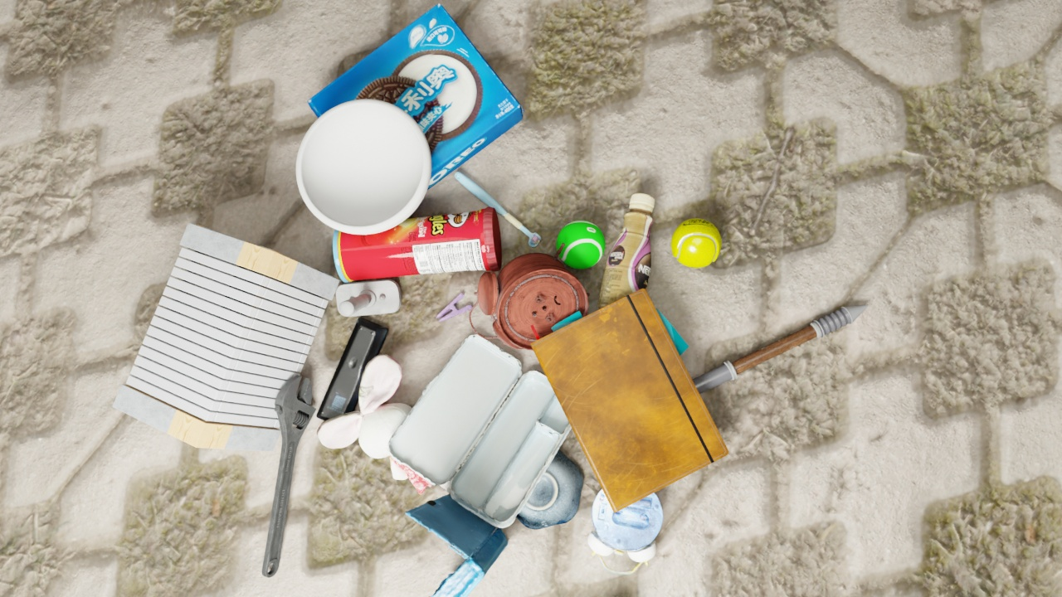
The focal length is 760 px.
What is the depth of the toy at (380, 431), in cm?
99.9
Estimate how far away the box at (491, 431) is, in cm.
97.5
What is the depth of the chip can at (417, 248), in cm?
102.8
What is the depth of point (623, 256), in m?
0.985
